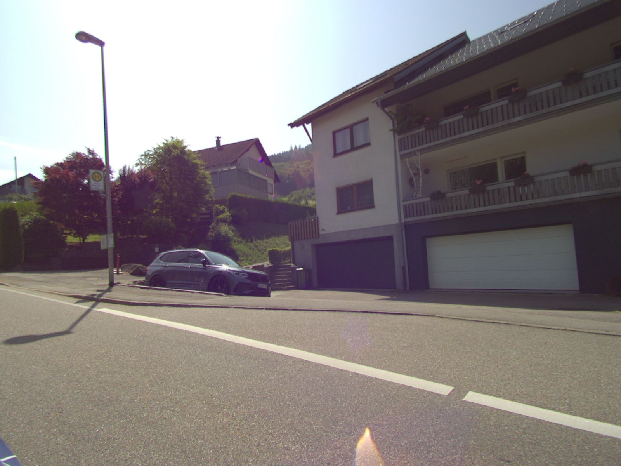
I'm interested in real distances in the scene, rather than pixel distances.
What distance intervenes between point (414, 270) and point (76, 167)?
70.8ft

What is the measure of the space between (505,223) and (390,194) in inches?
184

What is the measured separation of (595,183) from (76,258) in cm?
2585

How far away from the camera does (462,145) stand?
583 inches

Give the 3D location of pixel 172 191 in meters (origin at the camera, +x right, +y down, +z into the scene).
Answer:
(-10.89, -3.18, 29.87)

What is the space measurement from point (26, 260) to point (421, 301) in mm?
22483

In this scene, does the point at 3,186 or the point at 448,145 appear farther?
the point at 3,186

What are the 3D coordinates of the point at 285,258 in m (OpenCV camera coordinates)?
(-1.46, 1.41, 22.44)

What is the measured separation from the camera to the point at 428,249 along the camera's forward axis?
15791 mm

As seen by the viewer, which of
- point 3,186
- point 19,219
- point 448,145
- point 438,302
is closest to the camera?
point 438,302

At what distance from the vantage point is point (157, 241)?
81.9ft

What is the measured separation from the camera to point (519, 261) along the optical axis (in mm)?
13464

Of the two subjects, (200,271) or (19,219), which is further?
(19,219)

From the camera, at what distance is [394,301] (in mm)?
12967

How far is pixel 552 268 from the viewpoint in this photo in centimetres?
1277

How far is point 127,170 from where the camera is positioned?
25917 mm

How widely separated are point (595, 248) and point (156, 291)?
42.2 feet

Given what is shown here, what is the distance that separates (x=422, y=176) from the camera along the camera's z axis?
16.9 metres

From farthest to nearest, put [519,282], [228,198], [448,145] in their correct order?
1. [228,198]
2. [448,145]
3. [519,282]

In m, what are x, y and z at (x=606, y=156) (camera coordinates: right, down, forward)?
(9.25, -2.32, 12.80)

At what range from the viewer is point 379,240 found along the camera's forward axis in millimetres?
17576

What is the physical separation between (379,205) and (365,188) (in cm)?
142

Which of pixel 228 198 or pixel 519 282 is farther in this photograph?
pixel 228 198
